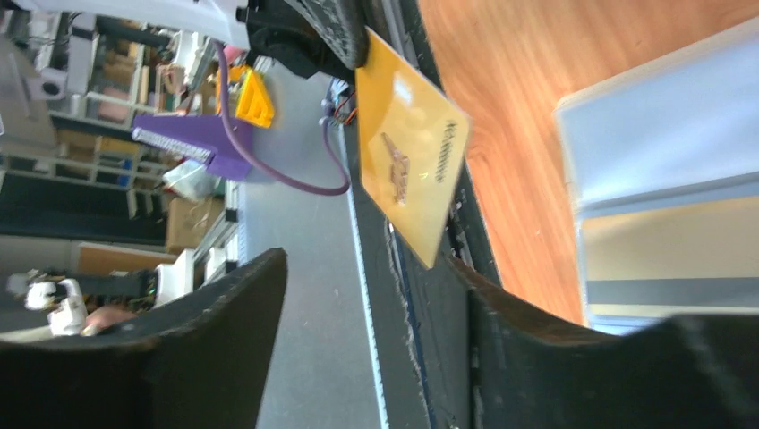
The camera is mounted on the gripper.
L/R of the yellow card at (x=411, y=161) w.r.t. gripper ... right
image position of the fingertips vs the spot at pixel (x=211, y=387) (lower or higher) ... higher
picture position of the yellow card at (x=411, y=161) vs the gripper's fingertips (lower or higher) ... higher
